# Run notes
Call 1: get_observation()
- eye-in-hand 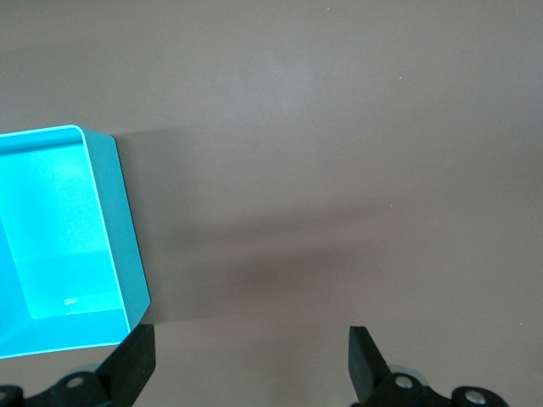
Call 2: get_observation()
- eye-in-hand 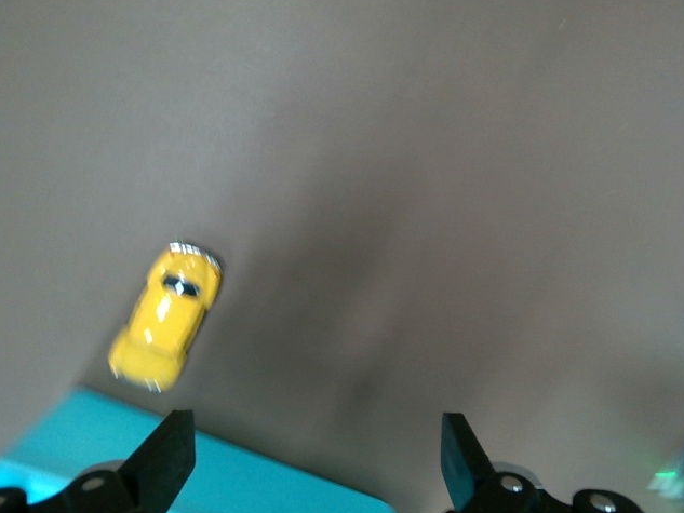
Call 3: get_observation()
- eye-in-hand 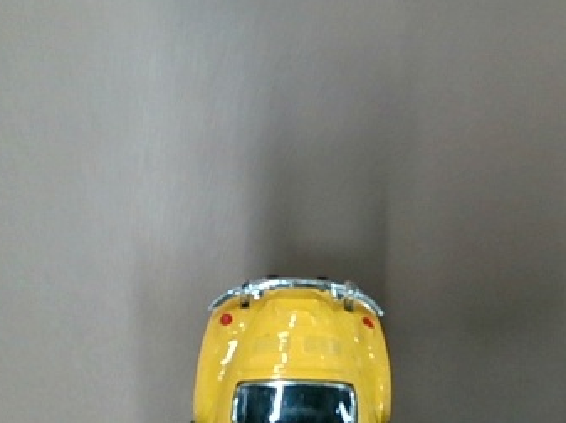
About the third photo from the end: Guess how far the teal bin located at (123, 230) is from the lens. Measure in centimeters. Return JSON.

{"value_cm": 50.4}

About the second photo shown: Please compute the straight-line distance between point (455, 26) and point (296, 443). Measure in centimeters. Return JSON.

{"value_cm": 33.7}

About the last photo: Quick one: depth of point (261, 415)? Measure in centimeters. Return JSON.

{"value_cm": 14.5}

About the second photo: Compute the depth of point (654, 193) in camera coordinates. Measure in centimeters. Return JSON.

{"value_cm": 34.2}

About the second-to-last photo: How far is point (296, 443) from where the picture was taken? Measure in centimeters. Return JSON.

{"value_cm": 34.0}

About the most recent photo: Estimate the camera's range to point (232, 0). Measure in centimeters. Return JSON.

{"value_cm": 19.4}

